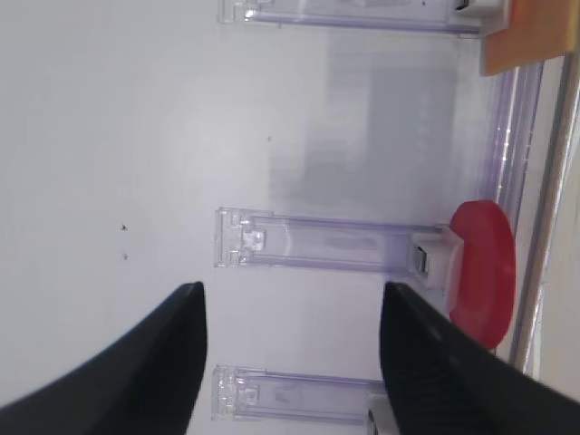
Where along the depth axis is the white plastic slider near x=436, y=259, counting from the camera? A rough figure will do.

0.25 m

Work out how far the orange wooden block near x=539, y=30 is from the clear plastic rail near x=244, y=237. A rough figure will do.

0.20 m

